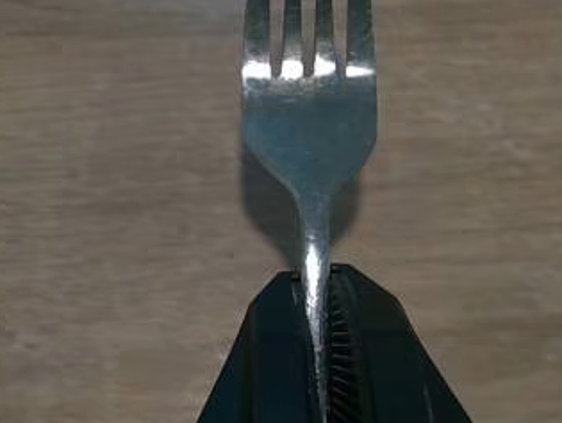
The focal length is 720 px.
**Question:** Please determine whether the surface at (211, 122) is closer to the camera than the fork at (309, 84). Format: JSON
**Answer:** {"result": false}

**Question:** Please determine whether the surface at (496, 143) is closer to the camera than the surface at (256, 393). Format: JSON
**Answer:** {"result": false}

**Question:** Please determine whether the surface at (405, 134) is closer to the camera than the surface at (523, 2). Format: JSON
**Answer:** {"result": true}

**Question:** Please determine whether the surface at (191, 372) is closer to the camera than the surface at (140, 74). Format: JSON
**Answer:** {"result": true}

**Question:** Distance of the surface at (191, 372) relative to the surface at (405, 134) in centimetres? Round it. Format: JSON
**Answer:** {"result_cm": 6}

